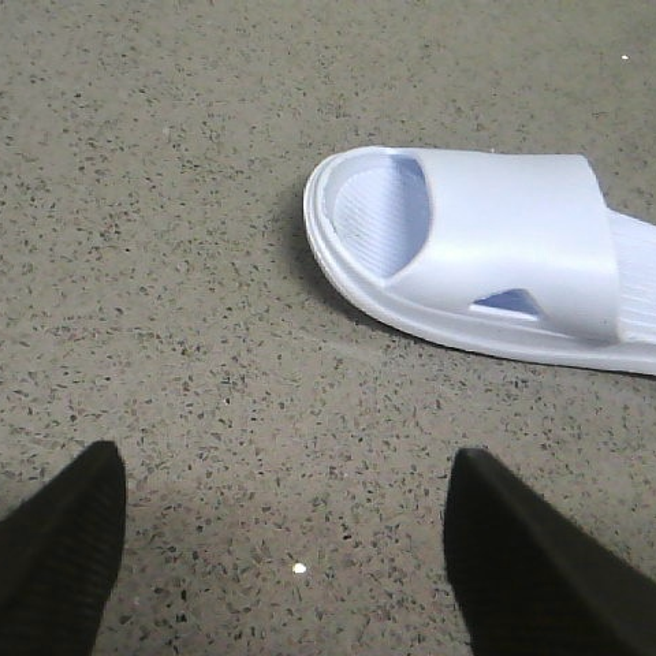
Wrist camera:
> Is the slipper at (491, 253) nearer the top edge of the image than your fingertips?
Yes.
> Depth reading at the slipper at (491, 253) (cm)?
26.6
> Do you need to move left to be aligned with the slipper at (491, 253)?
No.
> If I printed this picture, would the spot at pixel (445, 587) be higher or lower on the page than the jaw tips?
Lower.
